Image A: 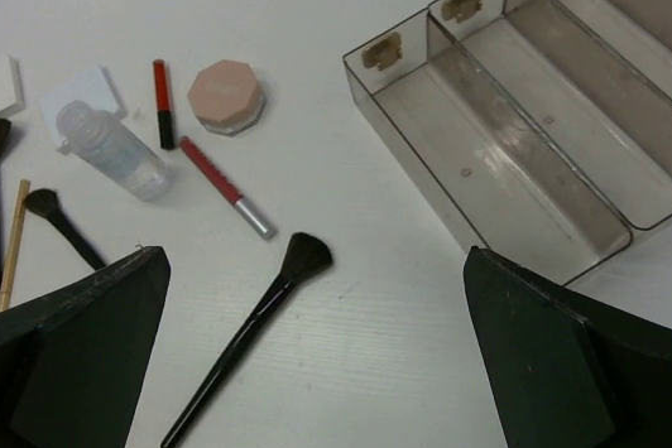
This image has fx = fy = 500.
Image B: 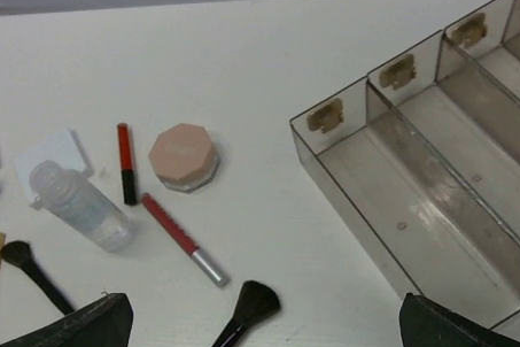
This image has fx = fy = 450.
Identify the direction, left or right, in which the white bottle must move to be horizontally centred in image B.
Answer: right
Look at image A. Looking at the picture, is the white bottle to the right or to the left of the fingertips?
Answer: left
